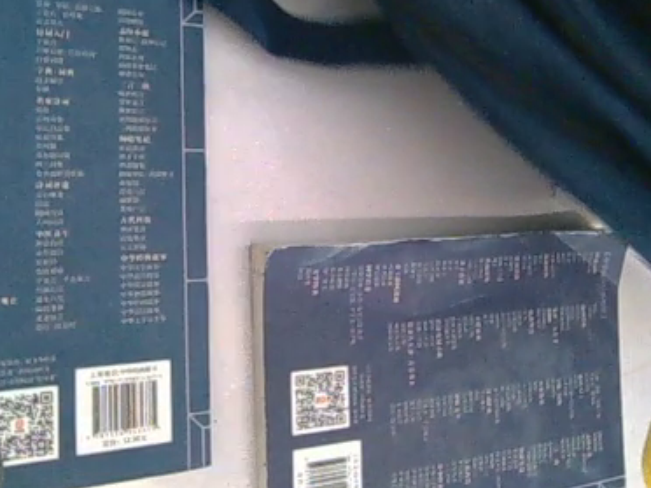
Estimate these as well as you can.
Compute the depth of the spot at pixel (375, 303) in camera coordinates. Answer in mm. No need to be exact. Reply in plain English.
288 millimetres, roughly.
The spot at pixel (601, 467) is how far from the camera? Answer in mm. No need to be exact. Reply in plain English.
About 342 millimetres from the camera.
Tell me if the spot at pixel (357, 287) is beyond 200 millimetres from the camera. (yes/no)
Yes.
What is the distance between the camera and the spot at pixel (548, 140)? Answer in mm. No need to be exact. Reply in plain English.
Close to 233 millimetres.
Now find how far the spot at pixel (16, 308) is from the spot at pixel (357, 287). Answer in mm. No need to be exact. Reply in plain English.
Approximately 128 millimetres.
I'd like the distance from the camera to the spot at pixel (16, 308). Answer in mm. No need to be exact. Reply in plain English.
232 millimetres or so.
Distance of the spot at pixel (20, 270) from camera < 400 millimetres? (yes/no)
Yes.
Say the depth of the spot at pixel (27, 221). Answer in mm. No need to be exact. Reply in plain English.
I'd estimate 233 millimetres.
